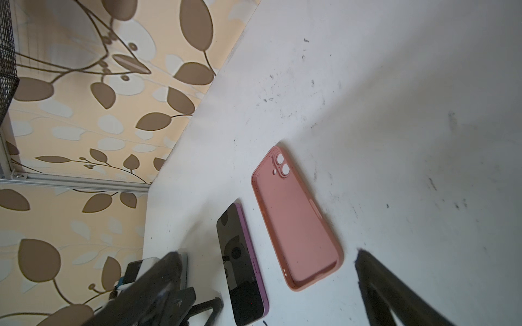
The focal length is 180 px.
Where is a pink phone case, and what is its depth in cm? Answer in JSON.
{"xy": [307, 247], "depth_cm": 19.3}
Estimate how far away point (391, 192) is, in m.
0.149
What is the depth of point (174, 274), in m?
0.093
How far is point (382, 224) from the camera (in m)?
0.150
